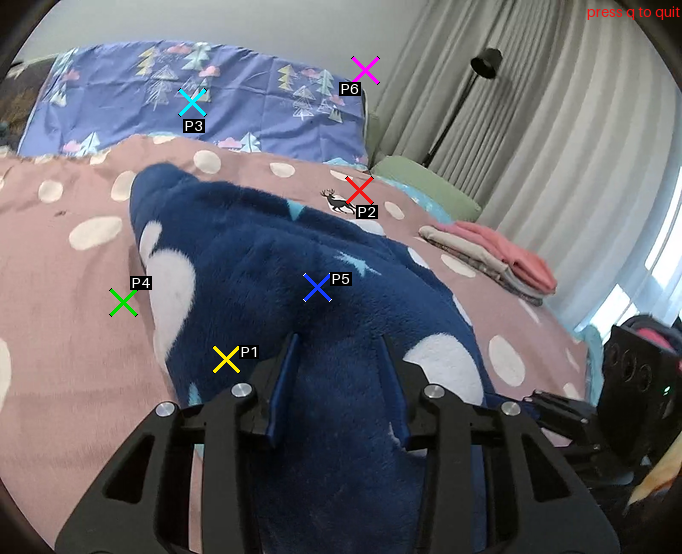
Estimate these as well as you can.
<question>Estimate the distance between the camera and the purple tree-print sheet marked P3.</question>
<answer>Looks like 669 millimetres.</answer>
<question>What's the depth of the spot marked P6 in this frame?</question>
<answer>About 1132 millimetres from the camera.</answer>
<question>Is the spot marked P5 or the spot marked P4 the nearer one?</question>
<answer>The spot marked P5.</answer>
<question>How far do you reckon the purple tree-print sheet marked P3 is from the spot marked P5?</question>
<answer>Estimated: 960 millimetres.</answer>
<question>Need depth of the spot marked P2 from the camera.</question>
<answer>718 millimetres or so.</answer>
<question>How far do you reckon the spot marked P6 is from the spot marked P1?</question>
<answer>The distance is about 1595 millimetres.</answer>
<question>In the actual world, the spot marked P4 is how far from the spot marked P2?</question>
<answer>Roughly 666 millimetres in a straight line.</answer>
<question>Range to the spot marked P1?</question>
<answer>Maybe 99 millimetres.</answer>
